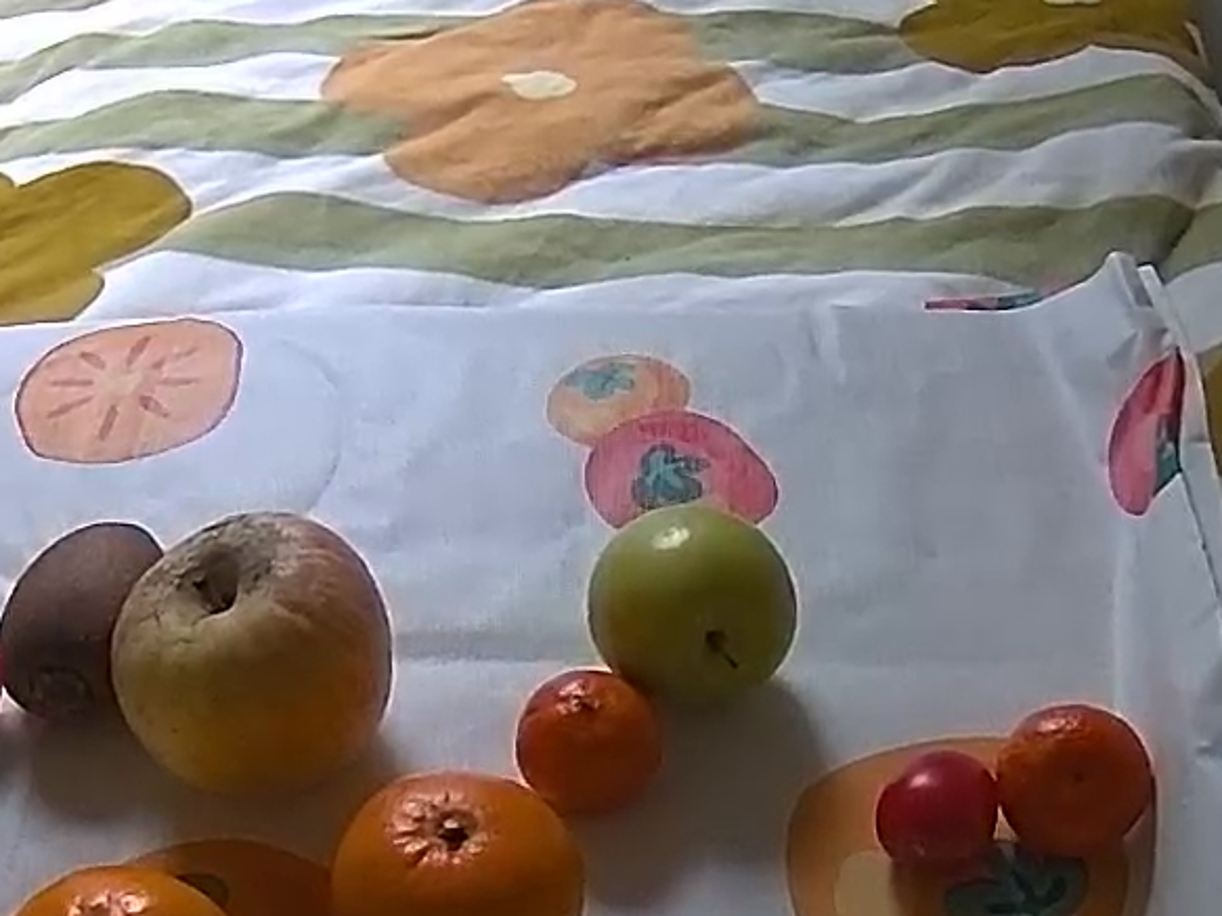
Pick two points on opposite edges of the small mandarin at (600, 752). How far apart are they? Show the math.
True size ≈ 3.7 cm
Edge pixels: (531, 694), (645, 789)
Size in the image = sqrt((645 - 531)^2 + (789 - 694)^2) = 148 px
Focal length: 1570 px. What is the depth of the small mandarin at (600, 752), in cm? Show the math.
Distance = focal length * true size / size in the image = 1570 * 3.7 / 148 = 39.2 cm
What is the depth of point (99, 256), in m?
0.877
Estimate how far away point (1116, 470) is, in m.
0.485
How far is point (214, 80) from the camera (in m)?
1.029
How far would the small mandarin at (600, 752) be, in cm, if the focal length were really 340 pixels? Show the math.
Distance = focal length * true size / size in the image = 340 * 3.7 / 148 = 8.5 cm
